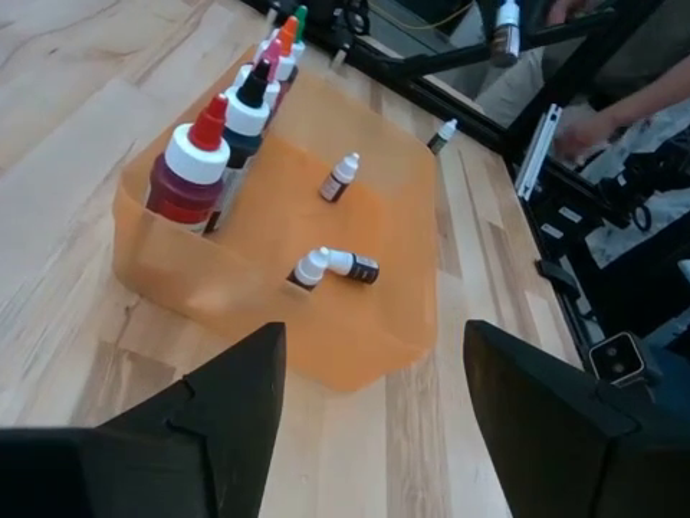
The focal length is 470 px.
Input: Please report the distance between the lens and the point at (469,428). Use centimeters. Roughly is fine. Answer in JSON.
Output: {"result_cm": 33}
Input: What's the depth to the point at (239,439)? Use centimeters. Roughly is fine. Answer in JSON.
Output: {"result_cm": 7}
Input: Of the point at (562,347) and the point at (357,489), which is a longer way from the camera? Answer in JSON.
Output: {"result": "point at (562,347)"}
